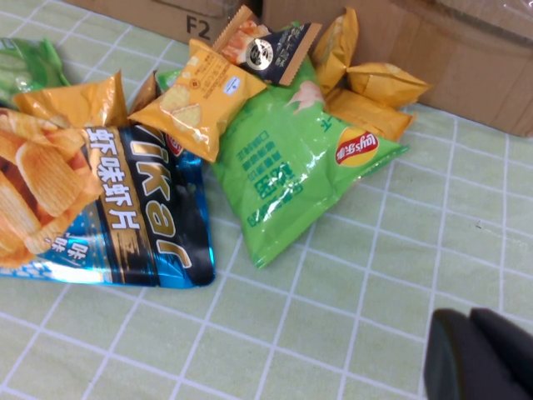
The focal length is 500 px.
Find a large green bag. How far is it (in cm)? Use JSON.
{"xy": [292, 158], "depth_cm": 35.6}
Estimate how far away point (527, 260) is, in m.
0.396
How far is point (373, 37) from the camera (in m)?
0.457
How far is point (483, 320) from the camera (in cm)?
10.7
